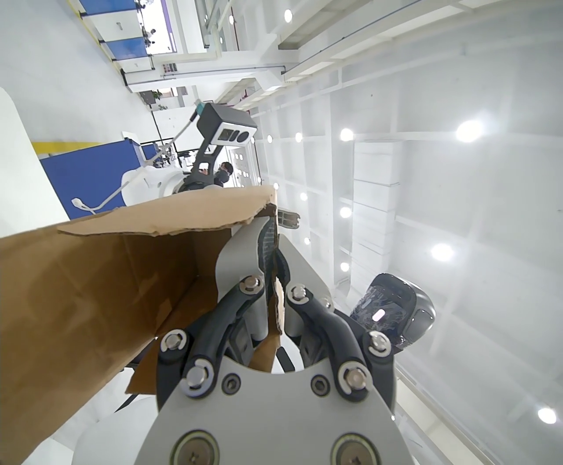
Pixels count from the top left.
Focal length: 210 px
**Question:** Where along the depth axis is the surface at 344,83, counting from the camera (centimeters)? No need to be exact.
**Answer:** About 400 centimeters

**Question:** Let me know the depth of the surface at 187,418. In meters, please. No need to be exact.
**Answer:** About 0.05 meters

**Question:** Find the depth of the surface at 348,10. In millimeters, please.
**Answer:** About 3345 millimeters

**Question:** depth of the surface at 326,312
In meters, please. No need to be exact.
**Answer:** About 0.08 meters

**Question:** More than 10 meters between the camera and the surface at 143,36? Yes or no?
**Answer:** No

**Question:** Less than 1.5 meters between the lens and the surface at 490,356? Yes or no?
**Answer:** No

